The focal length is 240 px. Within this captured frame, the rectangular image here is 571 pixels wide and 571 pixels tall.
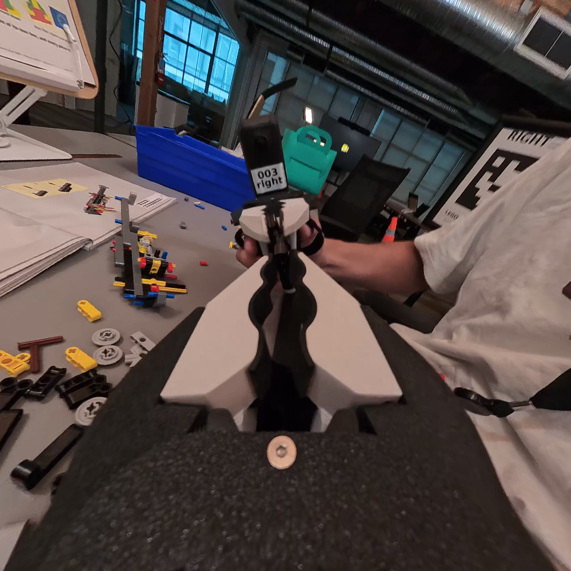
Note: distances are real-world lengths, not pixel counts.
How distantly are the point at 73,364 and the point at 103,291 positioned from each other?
89 mm

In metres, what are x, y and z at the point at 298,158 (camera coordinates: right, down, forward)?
(0.071, -0.715, 1.350)

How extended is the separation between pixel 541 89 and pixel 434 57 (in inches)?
72.90

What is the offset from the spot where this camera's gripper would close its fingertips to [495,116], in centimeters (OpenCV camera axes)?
(387.9, -311.3, 427.1)

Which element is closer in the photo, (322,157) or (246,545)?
(246,545)

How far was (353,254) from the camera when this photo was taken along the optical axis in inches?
16.30

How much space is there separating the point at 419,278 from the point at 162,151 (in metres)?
0.590

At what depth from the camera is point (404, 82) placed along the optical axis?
469.6cm

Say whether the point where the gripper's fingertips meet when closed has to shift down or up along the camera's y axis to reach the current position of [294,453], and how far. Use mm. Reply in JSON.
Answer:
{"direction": "down", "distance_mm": 50}

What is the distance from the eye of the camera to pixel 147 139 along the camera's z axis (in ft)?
1.694

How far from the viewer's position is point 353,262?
0.411m

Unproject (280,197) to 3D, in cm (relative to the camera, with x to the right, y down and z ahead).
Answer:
(-0.5, -9.8, 26.6)

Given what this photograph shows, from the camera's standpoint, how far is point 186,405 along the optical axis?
0.206 feet

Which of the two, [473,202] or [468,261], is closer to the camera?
[468,261]

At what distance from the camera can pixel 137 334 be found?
0.689 ft

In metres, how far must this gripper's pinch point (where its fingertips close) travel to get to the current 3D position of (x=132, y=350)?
0.150

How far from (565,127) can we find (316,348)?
0.826m

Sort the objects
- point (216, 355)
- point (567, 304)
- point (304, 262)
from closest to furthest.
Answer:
point (216, 355), point (304, 262), point (567, 304)

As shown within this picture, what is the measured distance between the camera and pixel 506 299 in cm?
26.7

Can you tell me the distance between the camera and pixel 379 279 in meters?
0.420

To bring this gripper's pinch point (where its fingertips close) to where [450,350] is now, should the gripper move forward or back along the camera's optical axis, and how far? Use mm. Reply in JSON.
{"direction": "forward", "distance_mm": 144}

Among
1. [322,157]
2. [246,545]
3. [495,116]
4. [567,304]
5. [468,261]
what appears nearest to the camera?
[246,545]

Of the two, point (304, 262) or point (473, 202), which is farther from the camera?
point (473, 202)

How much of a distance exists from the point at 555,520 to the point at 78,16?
3.010ft

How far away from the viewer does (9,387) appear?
0.146m

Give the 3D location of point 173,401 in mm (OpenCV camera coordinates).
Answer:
(-30, 31, 64)

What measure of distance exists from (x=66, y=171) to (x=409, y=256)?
623 millimetres
